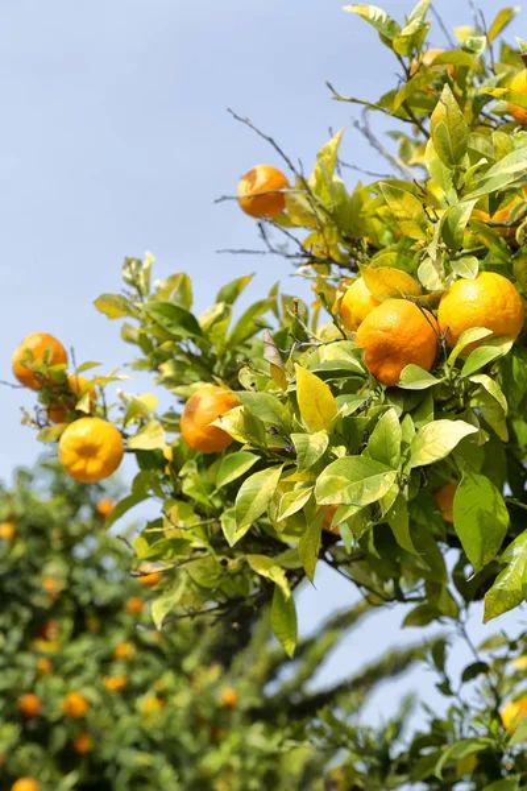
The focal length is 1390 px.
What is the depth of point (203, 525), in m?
1.590
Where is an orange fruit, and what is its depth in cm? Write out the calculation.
Pixel: (397, 339)
Opposite edges: (366, 367), (427, 311)
Apparent size = √((427 - 366)² + (367 - 311)²) = 83 px
True size ≈ 7.0 cm
Depth = focal length · true size / apparent size = 1390 · 7.0 / 83 = 117.2 cm
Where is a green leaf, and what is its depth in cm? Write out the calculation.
Pixel: (480, 518)
Opposite edges: (474, 472), (480, 570)
Apparent size = √((480 - 474)² + (570 - 472)²) = 98 px
True size ≈ 8.3 cm
Depth = focal length · true size / apparent size = 1390 · 8.3 / 98 = 117.7 cm
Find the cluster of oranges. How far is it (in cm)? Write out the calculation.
Pixel: (81, 434)
Opposite edges: (28, 336), (107, 476)
Apparent size = √((107 - 28)² + (476 - 336)²) = 161 px
True size ≈ 18.8 cm
Depth = focal length · true size / apparent size = 1390 · 18.8 / 161 = 162.3 cm
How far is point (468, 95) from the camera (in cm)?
156.1
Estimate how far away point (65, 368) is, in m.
1.703
